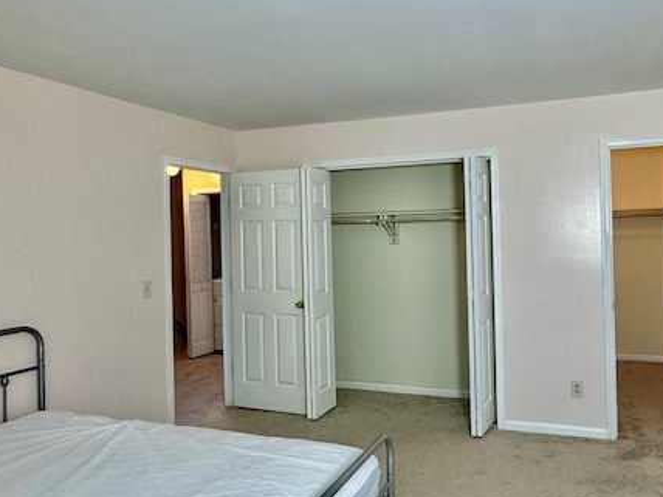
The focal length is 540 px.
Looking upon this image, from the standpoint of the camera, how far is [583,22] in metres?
2.31

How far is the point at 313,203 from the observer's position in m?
4.46

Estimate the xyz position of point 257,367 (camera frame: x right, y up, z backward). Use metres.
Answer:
(-0.62, -1.04, -4.81)

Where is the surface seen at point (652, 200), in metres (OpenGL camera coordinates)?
(3.62, 0.54, -5.67)

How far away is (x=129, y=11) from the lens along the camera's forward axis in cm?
227

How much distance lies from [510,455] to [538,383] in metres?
0.64

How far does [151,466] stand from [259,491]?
53 centimetres

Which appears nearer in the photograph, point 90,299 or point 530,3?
point 530,3

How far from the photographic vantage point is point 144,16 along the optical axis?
7.59ft

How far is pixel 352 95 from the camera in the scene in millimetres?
3616

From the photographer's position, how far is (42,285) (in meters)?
3.21

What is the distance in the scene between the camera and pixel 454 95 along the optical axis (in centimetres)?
360

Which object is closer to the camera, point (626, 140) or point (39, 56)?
point (39, 56)

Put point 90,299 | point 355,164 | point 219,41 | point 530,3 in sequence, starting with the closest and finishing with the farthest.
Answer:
point 530,3 < point 219,41 < point 90,299 < point 355,164

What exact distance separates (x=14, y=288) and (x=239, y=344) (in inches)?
84.2

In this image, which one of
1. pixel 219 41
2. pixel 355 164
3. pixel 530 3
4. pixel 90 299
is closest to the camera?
pixel 530 3

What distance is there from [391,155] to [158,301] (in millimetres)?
2085

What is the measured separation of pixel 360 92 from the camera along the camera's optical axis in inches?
139

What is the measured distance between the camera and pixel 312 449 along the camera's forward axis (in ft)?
7.36

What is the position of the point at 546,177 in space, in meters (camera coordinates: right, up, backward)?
(1.58, 0.53, -3.79)

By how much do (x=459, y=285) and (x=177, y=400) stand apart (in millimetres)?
2844

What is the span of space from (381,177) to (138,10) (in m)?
3.19
